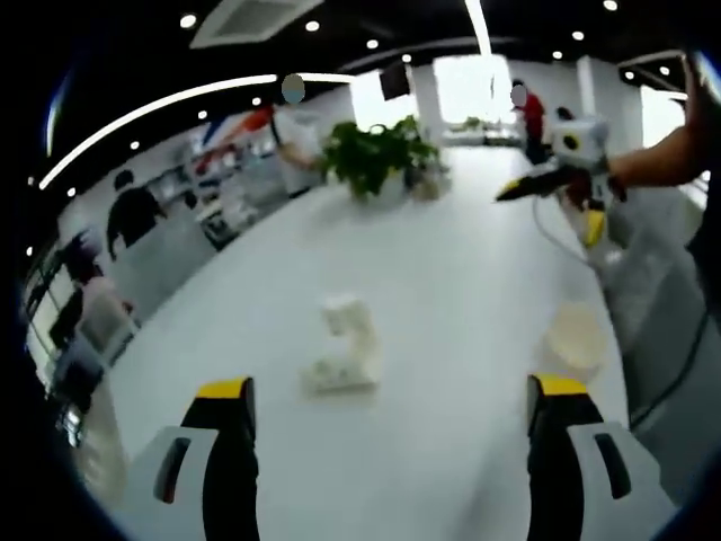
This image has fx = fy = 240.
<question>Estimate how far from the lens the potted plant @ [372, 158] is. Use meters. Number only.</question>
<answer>0.630</answer>
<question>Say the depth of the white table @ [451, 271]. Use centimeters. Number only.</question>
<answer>43.5</answer>
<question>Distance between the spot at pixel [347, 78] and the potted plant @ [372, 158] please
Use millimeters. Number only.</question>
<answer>5574</answer>
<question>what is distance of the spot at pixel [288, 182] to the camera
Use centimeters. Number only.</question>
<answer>135.9</answer>
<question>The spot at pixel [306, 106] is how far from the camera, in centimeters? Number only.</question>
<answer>481.3</answer>
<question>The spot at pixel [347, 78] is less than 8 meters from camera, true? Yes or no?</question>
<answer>Yes</answer>
